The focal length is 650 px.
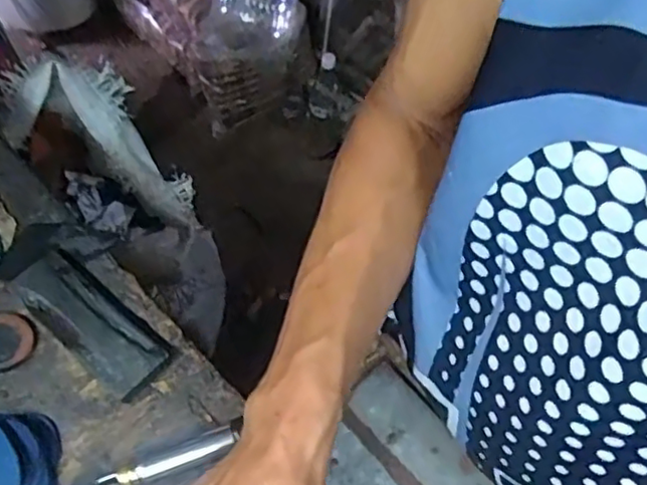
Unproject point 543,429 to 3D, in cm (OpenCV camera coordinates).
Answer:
(10.8, 9.3, 32.1)

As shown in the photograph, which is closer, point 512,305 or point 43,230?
point 512,305

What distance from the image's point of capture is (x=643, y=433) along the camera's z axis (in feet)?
0.91

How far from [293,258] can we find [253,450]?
1420 mm

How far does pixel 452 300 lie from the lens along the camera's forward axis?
1.240 ft

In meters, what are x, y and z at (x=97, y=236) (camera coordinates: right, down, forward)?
(-0.205, -0.005, 0.582)

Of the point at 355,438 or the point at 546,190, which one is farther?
the point at 355,438

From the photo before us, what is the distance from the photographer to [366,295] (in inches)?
15.12

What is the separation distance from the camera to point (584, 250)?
0.876 feet

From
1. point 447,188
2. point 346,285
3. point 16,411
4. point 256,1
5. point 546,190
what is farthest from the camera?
point 256,1

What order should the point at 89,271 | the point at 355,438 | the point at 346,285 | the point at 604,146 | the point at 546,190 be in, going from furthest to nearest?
the point at 89,271
the point at 355,438
the point at 346,285
the point at 546,190
the point at 604,146

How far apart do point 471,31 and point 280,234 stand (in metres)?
1.46

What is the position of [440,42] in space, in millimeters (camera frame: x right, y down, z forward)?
(58, -100, 330)

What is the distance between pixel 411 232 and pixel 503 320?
86 mm

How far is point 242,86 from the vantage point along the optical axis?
63.55 inches

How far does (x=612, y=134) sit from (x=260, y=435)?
23.2 centimetres

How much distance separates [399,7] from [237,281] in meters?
0.83

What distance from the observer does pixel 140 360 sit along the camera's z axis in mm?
510

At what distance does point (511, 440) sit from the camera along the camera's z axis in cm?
35.0

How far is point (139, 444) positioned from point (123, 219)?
0.52 meters

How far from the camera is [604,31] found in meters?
0.21

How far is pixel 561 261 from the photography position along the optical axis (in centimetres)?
28.3

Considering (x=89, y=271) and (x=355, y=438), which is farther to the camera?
(x=89, y=271)
